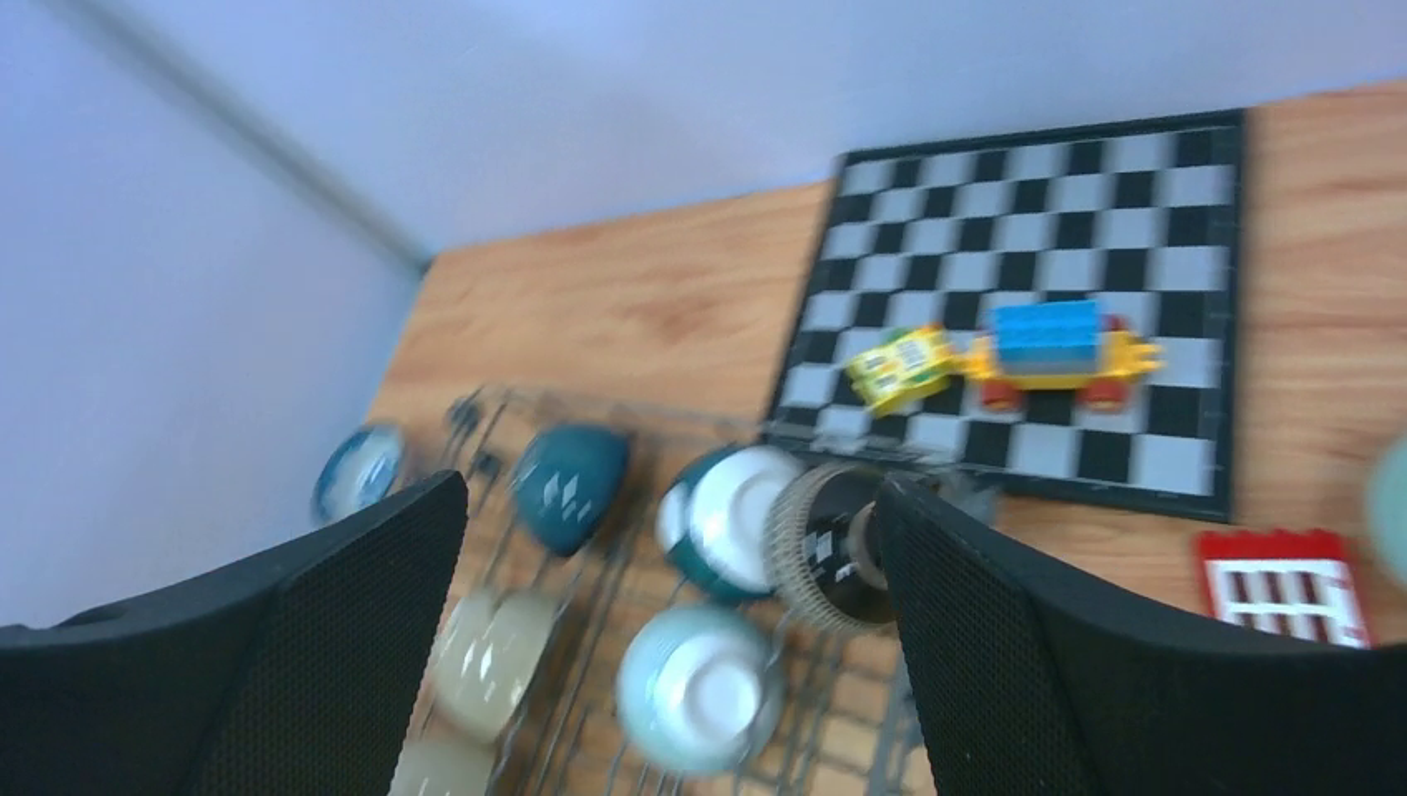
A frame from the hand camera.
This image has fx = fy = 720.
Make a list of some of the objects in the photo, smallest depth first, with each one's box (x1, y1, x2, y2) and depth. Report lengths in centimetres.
- red and white object: [1195, 529, 1370, 648], 37.1 cm
- black round object: [767, 464, 896, 632], 42.7 cm
- light green bowl: [616, 604, 785, 776], 44.7 cm
- blue and white cup: [655, 446, 805, 605], 46.4 cm
- metal wire dish rack: [435, 386, 949, 796], 46.7 cm
- dark teal bowl: [655, 444, 773, 605], 48.1 cm
- black and white checkerboard: [768, 111, 1244, 521], 51.2 cm
- beige cup: [431, 587, 557, 743], 51.8 cm
- yellow green toy block: [845, 325, 957, 416], 52.2 cm
- dark teal bowl: [509, 423, 630, 557], 55.6 cm
- blue and white cup: [312, 423, 411, 524], 76.4 cm

